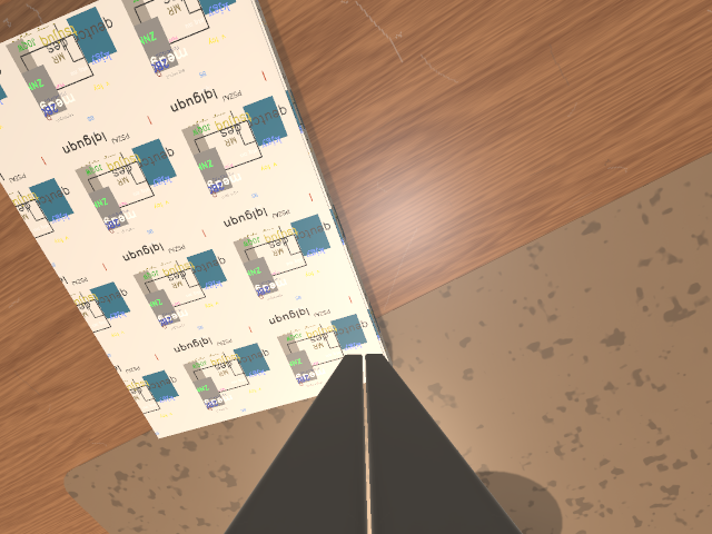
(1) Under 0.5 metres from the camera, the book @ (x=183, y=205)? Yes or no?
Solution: Yes.
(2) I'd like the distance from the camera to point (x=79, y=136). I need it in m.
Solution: Approximately 0.214 metres.
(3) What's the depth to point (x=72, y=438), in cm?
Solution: Approximately 29.4 centimetres.
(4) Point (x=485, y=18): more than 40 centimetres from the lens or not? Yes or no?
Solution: No.
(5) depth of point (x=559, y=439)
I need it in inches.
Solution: Approximately 11.1 inches.
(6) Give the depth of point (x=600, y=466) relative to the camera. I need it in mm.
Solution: Approximately 289 millimetres.
